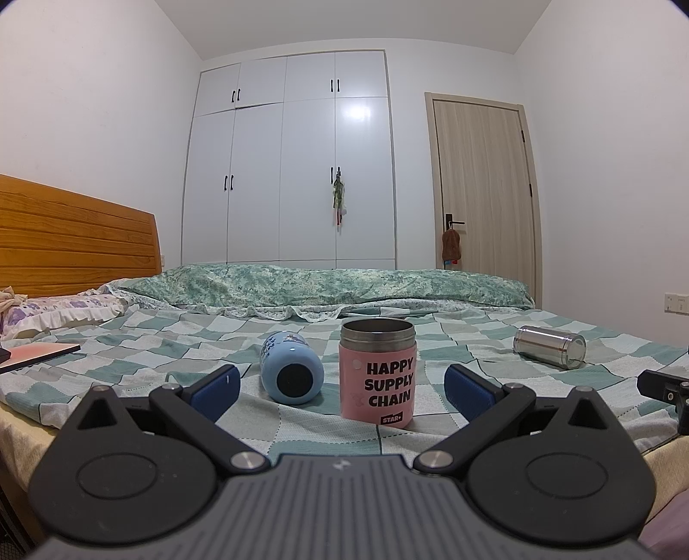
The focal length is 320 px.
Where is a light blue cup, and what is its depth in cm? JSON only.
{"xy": [290, 368], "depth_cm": 38.7}
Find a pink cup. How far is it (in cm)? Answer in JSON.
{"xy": [377, 374], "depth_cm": 30.0}
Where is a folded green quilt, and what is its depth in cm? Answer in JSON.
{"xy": [327, 286], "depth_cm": 123.0}
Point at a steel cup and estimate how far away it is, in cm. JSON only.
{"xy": [551, 346], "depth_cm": 47.7}
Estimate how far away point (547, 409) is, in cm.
8.0
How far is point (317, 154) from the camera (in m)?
2.359
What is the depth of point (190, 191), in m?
2.429
